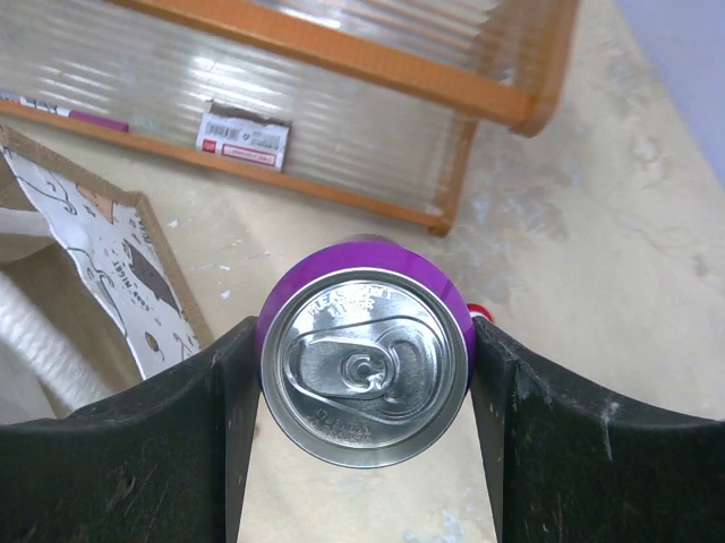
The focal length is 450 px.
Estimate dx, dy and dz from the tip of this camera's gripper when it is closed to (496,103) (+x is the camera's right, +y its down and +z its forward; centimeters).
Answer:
(7.1, -11.1, 9.3)

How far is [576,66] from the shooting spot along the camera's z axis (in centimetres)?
43.0

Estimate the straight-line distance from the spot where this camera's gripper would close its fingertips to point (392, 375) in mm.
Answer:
33

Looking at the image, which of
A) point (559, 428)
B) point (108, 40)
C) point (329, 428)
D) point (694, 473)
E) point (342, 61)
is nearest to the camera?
point (694, 473)

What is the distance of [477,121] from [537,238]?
0.409ft

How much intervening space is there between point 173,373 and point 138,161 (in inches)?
12.74

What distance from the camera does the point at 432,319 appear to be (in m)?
0.121

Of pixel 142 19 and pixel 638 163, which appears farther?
pixel 638 163

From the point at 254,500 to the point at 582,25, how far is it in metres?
0.534

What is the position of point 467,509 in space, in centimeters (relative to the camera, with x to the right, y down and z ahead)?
(8.6, 20.5, 38.9)

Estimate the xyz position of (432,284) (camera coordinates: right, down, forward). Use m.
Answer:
(0.017, 0.002, 0.122)

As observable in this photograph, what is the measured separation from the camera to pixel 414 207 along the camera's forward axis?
393 mm

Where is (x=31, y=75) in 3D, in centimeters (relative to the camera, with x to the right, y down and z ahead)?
(-26.8, -16.0, 34.8)

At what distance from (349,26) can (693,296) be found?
16.55 inches

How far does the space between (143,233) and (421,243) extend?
0.753 feet

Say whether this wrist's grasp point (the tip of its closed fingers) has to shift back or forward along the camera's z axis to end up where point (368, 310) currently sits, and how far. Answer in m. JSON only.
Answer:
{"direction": "back", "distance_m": 0.030}

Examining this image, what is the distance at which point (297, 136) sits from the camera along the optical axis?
38.0 cm

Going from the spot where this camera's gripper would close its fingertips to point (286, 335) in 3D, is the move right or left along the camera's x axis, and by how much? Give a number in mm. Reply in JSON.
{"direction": "left", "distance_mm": 21}

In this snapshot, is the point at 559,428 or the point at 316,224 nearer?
the point at 559,428

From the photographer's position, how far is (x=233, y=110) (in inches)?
13.91

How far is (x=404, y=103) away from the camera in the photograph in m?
0.398

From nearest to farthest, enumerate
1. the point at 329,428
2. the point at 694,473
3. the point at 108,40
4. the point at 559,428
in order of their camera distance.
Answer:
1. the point at 694,473
2. the point at 559,428
3. the point at 329,428
4. the point at 108,40

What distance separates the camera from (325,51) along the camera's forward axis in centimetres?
22.8

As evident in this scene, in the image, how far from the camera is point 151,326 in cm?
24.4

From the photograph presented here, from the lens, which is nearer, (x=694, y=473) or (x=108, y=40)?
(x=694, y=473)

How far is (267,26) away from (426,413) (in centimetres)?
20.5

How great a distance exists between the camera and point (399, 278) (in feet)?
0.393
